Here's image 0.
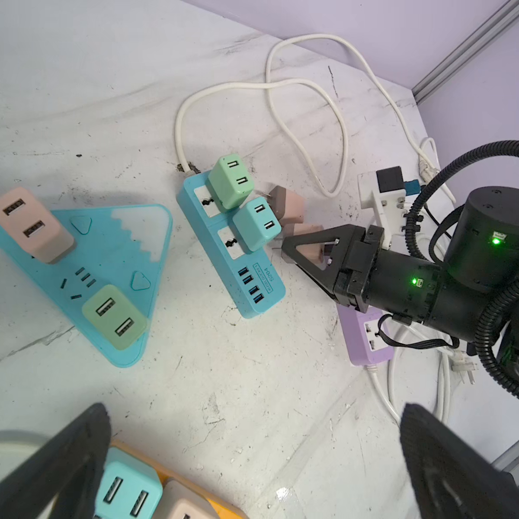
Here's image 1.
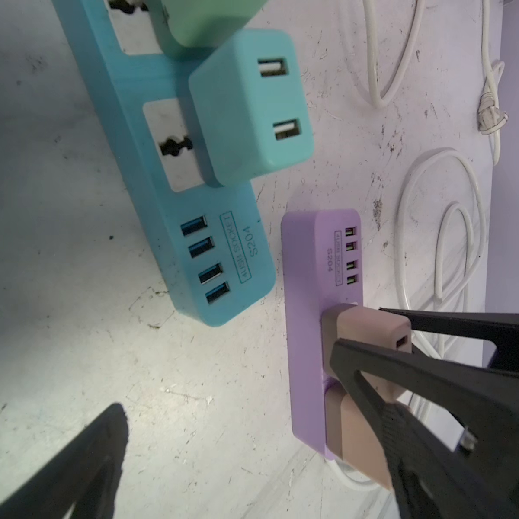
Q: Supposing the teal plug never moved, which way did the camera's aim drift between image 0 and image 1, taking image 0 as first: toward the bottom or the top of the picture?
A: The bottom
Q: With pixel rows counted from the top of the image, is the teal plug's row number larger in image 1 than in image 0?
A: No
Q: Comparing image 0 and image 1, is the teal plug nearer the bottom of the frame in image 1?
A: No
